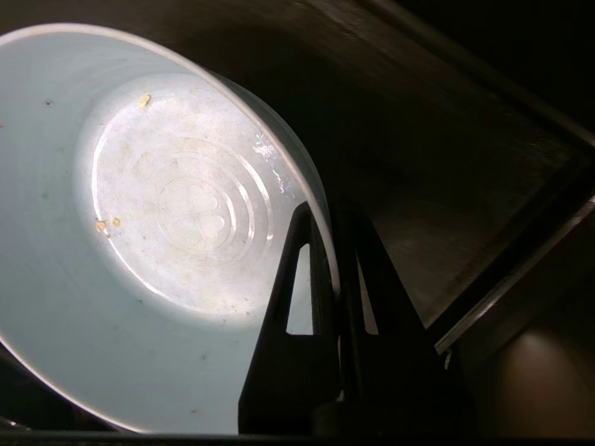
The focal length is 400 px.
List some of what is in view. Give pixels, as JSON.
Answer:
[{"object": "dish", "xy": [83, 248]}]

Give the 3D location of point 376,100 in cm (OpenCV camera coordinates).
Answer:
(3.4, -5.4, 17.5)

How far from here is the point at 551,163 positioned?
0.17m

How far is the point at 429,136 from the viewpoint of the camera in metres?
0.17

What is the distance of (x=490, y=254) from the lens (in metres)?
0.18

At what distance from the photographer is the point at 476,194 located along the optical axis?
177 millimetres

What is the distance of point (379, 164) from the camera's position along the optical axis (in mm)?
176

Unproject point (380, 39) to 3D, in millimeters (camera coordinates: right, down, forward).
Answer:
(35, -76, 166)

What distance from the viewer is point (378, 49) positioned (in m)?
0.17

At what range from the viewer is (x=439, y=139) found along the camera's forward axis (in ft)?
0.57

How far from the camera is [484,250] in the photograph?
18.4 cm

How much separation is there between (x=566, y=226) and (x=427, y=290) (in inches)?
2.57

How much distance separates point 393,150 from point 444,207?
0.04 metres

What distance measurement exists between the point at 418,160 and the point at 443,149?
12 millimetres
